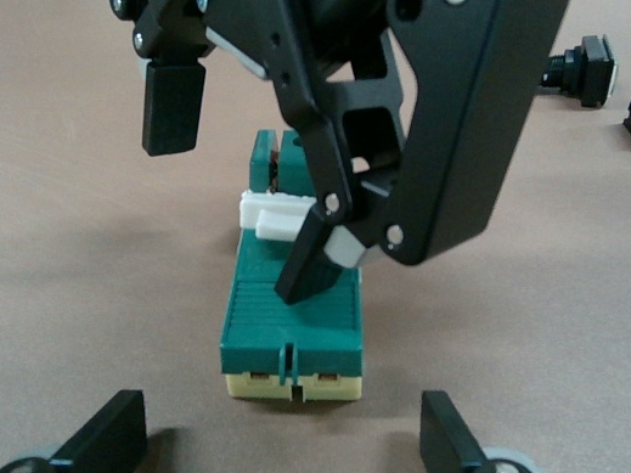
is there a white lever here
Yes
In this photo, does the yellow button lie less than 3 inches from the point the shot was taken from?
Not found
